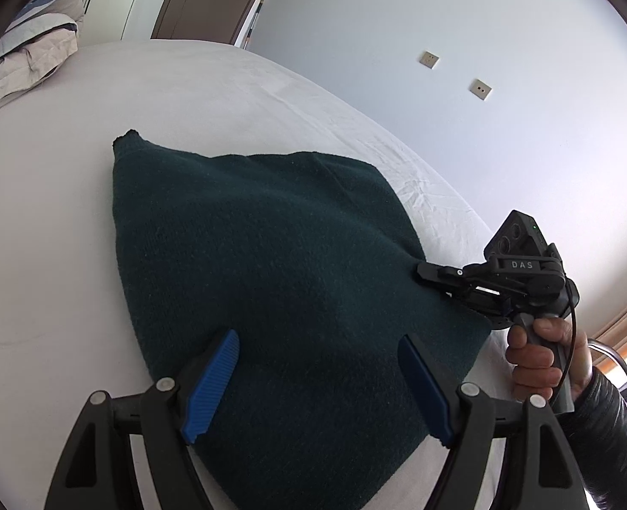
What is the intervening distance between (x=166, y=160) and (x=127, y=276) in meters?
0.10

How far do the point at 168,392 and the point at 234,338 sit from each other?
4.2 cm

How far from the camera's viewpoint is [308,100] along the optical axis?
1.780 feet

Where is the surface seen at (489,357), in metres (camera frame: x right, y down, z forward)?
(0.198, 0.113, 0.226)

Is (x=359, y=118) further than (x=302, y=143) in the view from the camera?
Yes

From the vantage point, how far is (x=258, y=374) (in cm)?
10.6

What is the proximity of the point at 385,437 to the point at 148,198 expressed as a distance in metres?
0.20

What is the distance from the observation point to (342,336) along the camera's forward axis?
0.406 feet

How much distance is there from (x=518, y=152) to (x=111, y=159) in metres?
1.49

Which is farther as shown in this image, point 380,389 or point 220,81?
point 220,81

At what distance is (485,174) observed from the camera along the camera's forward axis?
110.1 cm

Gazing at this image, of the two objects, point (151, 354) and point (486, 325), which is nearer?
point (151, 354)

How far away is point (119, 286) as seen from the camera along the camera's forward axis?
0.419ft

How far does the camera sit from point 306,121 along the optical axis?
43.0 centimetres

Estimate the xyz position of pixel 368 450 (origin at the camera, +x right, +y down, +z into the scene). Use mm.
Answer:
(26, 92, 96)

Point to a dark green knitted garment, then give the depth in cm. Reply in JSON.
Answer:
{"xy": [267, 277], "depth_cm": 13.1}

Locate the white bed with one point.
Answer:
[41,226]

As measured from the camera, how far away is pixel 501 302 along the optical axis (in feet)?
0.69

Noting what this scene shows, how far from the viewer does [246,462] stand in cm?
8.3
